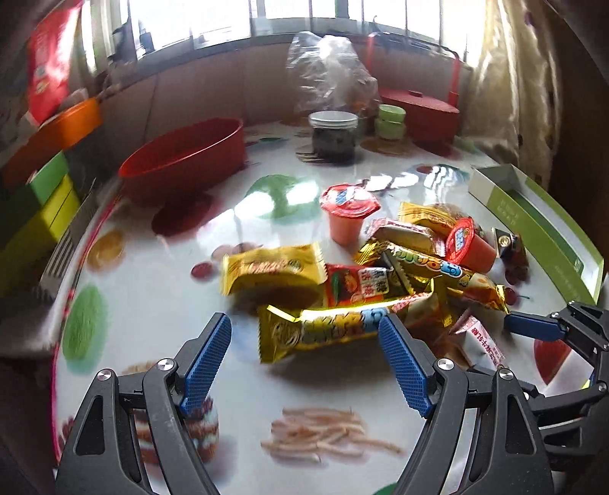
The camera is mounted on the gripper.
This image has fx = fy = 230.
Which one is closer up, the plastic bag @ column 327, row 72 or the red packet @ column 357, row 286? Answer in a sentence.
It's the red packet.

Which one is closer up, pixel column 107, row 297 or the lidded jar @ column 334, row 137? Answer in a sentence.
It's pixel column 107, row 297.

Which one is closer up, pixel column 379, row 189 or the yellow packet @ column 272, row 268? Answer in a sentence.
It's the yellow packet @ column 272, row 268.

